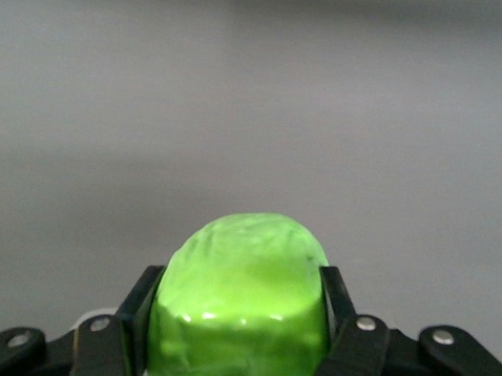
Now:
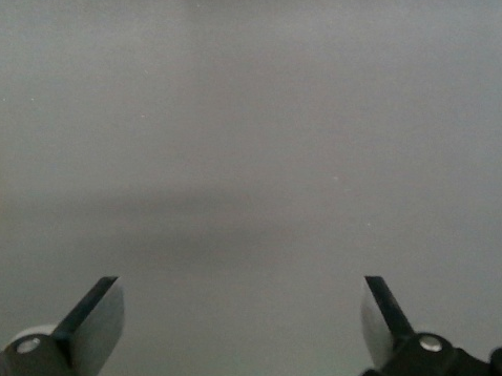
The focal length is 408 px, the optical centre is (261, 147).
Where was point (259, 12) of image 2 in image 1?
[307, 73]
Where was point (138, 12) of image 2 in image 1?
[172, 55]
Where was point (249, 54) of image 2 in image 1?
[289, 116]
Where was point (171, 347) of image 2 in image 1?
out of view
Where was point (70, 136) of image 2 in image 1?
[78, 179]
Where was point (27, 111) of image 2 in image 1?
[32, 148]
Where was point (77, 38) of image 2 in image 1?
[99, 75]
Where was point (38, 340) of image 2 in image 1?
on the gripper
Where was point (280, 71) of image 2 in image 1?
[320, 139]
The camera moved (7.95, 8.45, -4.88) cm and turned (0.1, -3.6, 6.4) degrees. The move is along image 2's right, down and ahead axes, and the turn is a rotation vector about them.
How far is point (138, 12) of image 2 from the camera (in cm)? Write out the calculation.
In image 1: (172, 55)
Lens distortion: small
Corrected for the turn = (172, 55) rotated by (-0.1, 3.6, -6.4) degrees = (189, 66)
Parallax in y = 66 − 12 = 54 px
Pixels from centre = 66 − 147 = -81 px
Depth = (focal length × move down − pixels from centre × move ahead) / parallax = (408 × 8.45 − (-81) × (-4.88)) / 54 = (3447.6 − 395.28) / 54 = 3052.32 / 54 = 56.5 cm
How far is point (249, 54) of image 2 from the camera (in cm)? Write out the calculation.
In image 1: (289, 116)
Lens distortion: small
Corrected for the turn = (289, 116) rotated by (-0.1, 3.6, -6.4) degrees = (311, 112)
Parallax in x = 311 − 249 = 62 px
Pixels from centre = 311 − 261 = 50 px
Depth = (focal length × move right − pixels from centre × move ahead) / parallax = (408 × 7.95 − 50 × (-4.88)) / 62 = (3243.6 − (-244)) / 62 = 3487.6 / 62 = 56.3 cm
